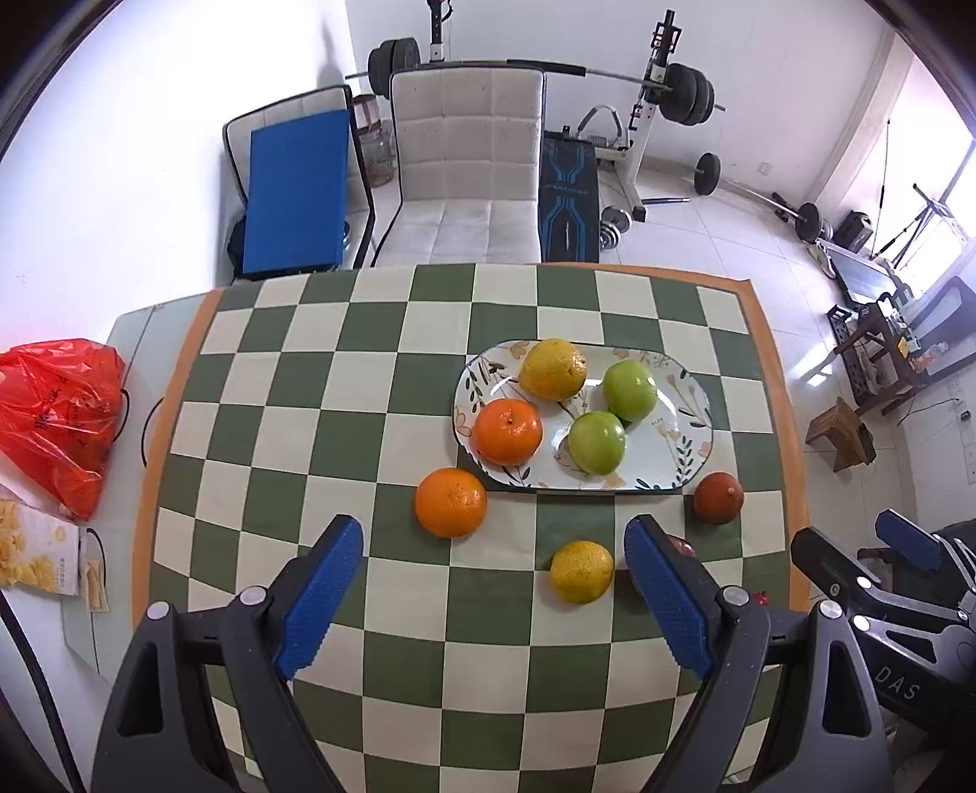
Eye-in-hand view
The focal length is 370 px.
> In the wrist camera image, does the orange at pixel (x=449, y=502) need to be moved right or left to be at the floral plate at pixel (x=669, y=447)?
Right
> quick one: in the image, would the dimpled yellow citrus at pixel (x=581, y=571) go down or up to get to the floral plate at pixel (x=669, y=447)?
Up
> Considering the gripper fingers open to 20 cm, is the orange at pixel (x=449, y=502) narrow enough to fit between them? (Y/N)
Y
